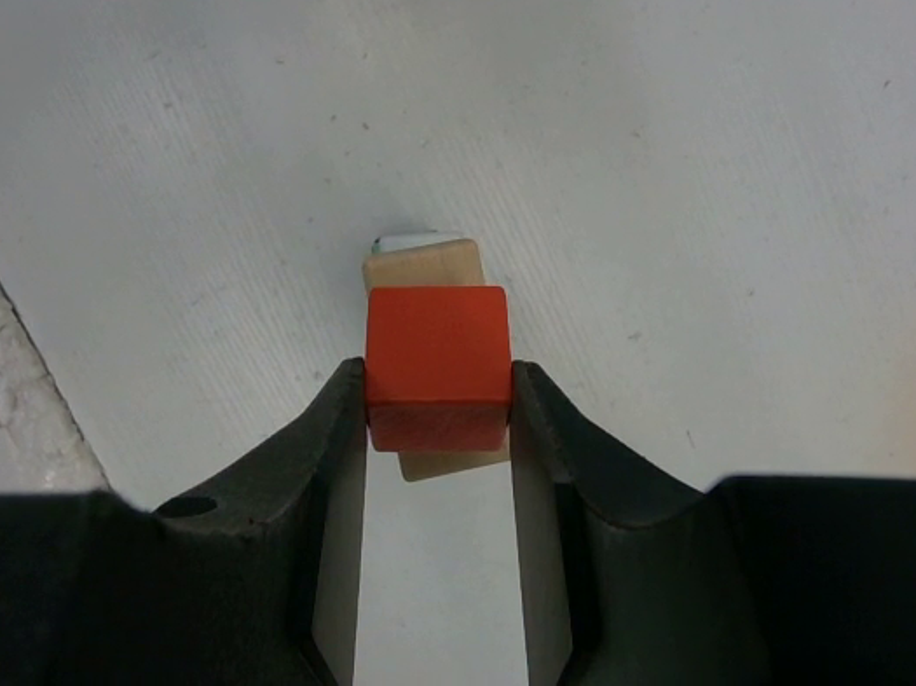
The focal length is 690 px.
1. Say how far the tool tip is from the red block located at [435, 343].
A. 1 cm
B. 2 cm
A.
